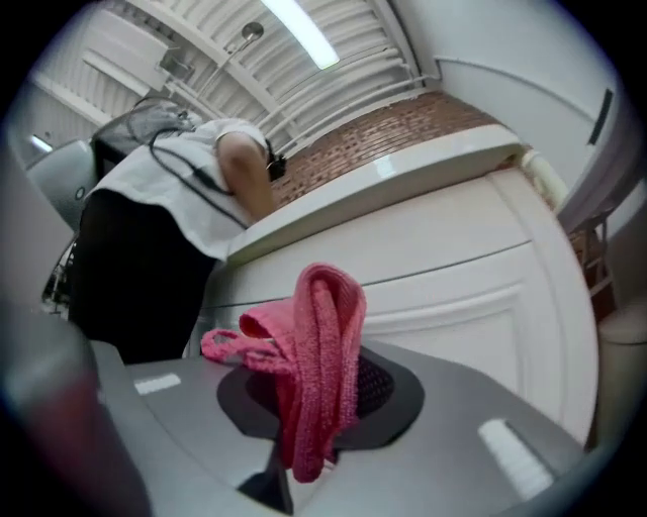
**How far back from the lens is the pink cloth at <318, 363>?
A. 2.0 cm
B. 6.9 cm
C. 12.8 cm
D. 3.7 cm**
B

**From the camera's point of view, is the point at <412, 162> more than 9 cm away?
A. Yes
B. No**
A

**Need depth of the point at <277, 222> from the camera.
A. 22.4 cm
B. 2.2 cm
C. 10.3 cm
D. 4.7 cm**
A

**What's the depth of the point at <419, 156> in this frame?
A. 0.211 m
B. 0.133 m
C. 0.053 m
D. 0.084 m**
B

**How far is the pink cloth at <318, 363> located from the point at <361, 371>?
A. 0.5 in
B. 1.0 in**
B

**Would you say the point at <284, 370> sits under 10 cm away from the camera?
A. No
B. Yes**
B

